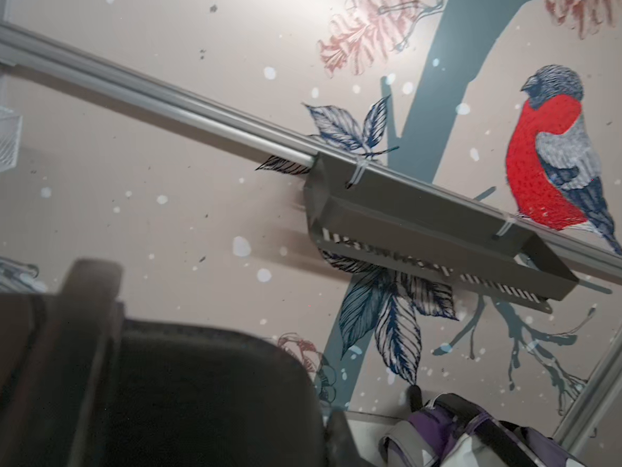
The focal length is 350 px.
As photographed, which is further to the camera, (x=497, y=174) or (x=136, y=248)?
(x=497, y=174)

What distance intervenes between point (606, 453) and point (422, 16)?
938mm

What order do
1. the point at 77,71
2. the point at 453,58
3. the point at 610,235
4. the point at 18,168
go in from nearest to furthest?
the point at 77,71, the point at 18,168, the point at 453,58, the point at 610,235

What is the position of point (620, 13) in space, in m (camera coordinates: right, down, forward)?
(0.503, -0.334, 0.564)

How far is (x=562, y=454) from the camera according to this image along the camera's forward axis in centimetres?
72.3

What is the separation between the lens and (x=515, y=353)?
2.528 ft

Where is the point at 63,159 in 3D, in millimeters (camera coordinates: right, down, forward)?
(-332, -93, 476)

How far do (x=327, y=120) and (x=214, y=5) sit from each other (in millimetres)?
206

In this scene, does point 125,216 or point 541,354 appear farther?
point 541,354

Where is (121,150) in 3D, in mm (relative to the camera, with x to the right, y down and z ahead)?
(-261, -108, 487)

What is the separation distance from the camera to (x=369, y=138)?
0.558 meters

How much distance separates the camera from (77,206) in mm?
501

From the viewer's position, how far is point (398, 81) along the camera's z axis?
1.760 ft

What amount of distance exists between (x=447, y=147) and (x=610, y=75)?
0.307 metres

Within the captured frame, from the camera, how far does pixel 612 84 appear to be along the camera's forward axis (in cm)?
60.1

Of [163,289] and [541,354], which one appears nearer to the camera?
[163,289]

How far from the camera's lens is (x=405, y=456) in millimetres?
574

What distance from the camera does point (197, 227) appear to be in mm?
548

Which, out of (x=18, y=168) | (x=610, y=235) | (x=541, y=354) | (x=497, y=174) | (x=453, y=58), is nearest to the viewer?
(x=18, y=168)

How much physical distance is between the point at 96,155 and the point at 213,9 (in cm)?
23.9

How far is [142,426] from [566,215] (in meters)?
0.805

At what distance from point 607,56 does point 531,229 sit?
11.69 inches

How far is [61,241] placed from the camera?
1.678ft
